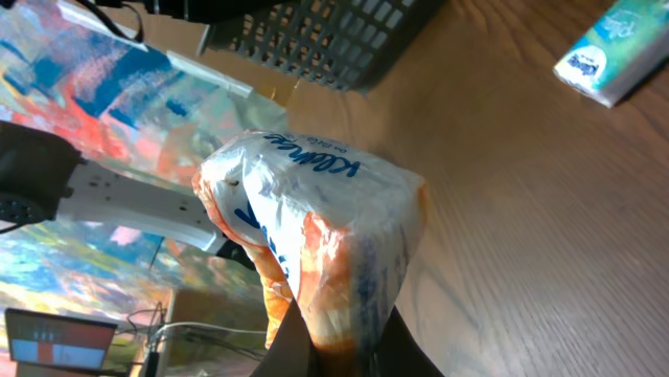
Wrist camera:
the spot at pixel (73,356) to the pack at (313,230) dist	1930 millimeters
